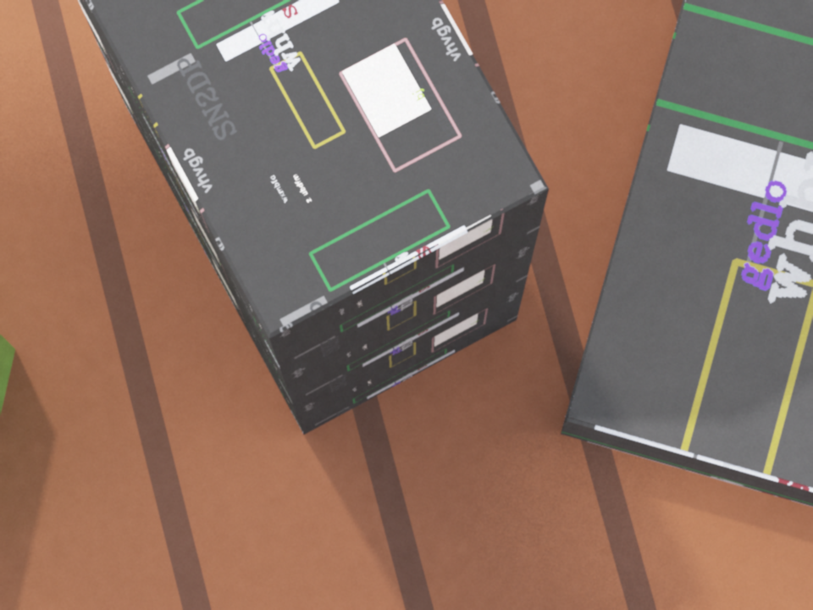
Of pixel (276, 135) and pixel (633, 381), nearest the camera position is pixel (276, 135).
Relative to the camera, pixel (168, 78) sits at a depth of 52.2 centimeters.
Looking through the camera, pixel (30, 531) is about 67.1 centimeters away.
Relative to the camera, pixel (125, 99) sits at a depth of 65.0 centimeters.
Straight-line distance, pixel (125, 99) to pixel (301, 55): 13.7 centimeters.
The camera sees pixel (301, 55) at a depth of 52.3 centimeters.
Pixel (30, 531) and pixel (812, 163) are 23.2 centimeters apart.
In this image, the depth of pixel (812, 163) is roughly 65.9 centimeters.
